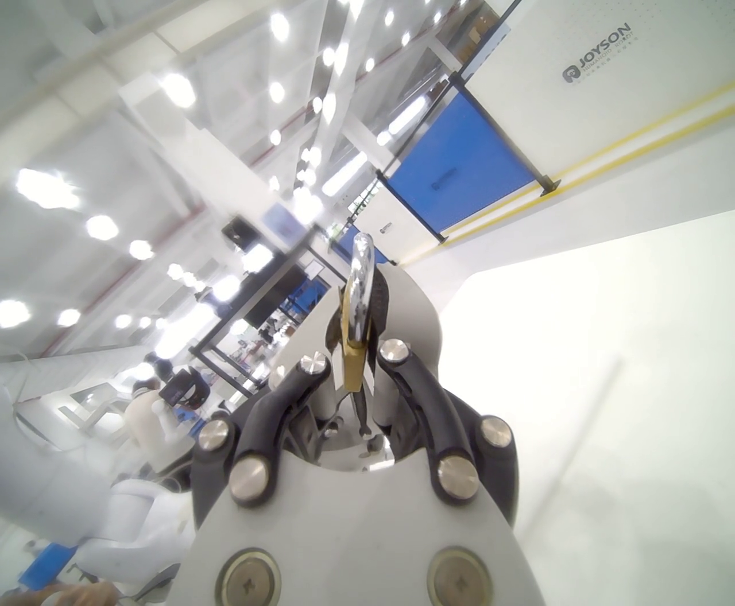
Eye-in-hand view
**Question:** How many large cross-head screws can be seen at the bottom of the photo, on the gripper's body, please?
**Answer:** Two

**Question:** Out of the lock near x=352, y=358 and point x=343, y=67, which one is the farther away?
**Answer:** Point x=343, y=67.

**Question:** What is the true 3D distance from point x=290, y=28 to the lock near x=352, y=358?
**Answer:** Around 5.11 metres.

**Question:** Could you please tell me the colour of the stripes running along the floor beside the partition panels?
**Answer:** Yellow

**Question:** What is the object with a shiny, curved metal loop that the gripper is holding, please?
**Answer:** A padlock

